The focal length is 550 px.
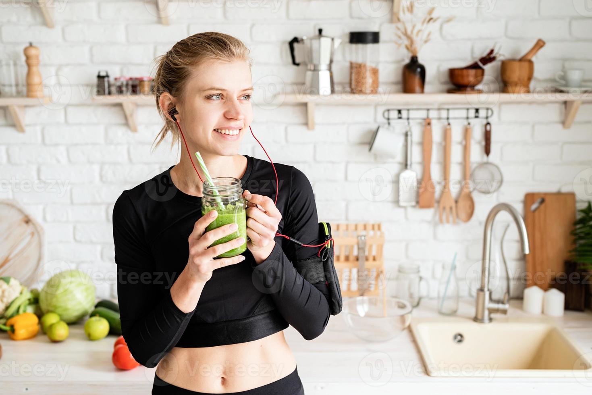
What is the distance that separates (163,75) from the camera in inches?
44.8

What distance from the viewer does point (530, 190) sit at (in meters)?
2.04

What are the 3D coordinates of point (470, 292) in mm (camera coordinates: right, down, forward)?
(668, 363, 2105)

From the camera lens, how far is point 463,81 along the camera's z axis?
6.19ft

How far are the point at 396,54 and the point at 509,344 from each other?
1.08 meters

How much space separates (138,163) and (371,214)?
0.90 metres

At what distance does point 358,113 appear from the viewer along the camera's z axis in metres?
2.02

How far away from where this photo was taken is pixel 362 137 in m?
2.03

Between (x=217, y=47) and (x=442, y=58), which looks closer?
(x=217, y=47)

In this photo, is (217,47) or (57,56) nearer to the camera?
(217,47)

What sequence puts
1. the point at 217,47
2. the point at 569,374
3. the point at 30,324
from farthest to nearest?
1. the point at 30,324
2. the point at 569,374
3. the point at 217,47

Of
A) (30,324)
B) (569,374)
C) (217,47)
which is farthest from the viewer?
(30,324)

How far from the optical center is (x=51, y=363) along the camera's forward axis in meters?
1.64

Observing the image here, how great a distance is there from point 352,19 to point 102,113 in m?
0.98

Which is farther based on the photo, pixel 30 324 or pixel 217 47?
pixel 30 324

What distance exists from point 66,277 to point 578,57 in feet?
6.47

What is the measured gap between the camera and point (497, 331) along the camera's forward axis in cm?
185

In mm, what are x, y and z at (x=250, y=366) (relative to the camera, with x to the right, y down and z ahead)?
(-94, 350, 1136)

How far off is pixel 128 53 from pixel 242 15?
17.2 inches

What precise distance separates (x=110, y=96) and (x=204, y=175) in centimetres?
90

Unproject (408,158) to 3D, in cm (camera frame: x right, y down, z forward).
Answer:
(42, -14, 202)

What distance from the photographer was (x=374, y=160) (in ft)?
6.70

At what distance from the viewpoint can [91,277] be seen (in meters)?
2.12
